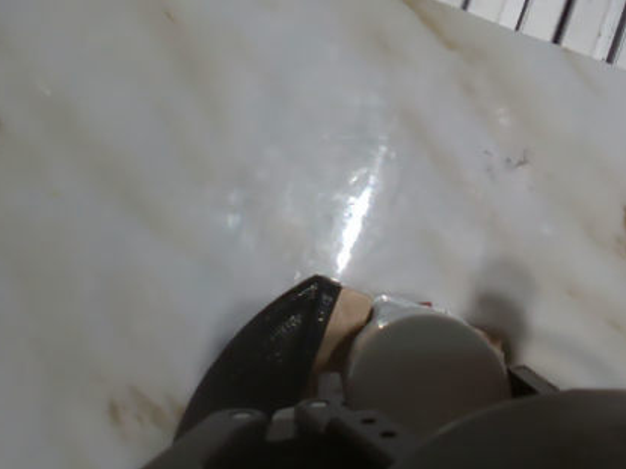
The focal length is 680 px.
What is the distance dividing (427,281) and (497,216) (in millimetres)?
44

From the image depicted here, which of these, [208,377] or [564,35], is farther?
[564,35]

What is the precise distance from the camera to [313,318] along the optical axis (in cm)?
28.6

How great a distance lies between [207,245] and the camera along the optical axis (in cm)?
31.0

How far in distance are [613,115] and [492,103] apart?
56 mm

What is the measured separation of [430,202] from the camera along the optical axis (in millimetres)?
315

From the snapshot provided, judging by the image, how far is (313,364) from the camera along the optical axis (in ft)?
0.934

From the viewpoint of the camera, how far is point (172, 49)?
1.032 ft

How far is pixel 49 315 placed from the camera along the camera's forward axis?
0.999 ft

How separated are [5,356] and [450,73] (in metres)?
0.239

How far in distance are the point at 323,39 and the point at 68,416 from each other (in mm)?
206

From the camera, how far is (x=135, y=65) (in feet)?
1.027

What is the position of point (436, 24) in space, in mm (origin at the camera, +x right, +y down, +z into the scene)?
(58, -98, 320)

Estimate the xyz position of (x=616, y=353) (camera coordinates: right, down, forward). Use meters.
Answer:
(0.137, 0.054, 0.313)

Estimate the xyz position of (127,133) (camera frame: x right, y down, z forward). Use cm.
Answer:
(-8.5, -4.6, 31.1)

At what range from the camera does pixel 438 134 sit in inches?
12.48

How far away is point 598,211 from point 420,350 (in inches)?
6.37

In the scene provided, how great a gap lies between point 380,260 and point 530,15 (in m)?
0.136

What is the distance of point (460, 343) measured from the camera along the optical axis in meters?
0.198

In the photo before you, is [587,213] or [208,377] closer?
[208,377]
